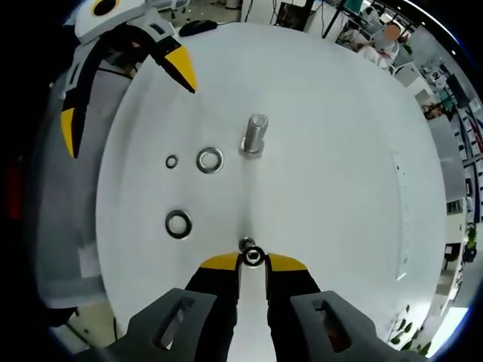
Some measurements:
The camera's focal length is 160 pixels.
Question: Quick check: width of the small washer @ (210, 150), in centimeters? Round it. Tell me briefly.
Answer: The width of the small washer @ (210, 150) is 4 cm.

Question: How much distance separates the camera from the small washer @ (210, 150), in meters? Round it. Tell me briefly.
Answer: From the viewpoint of this photo, the small washer @ (210, 150) is 0.20 m away.

